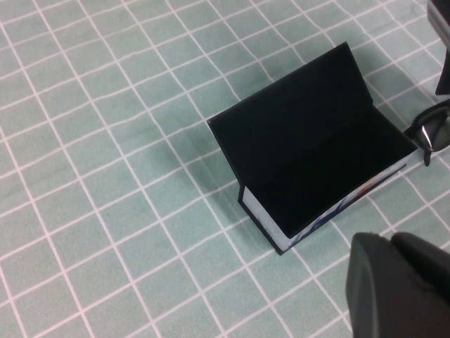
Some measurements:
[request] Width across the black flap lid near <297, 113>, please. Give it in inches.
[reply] A gripper closing on the black flap lid near <297, 113> needs an opening of about 2.9 inches.
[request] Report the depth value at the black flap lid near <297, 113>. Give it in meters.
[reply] The z-distance from the camera to the black flap lid near <297, 113> is 0.401 meters.
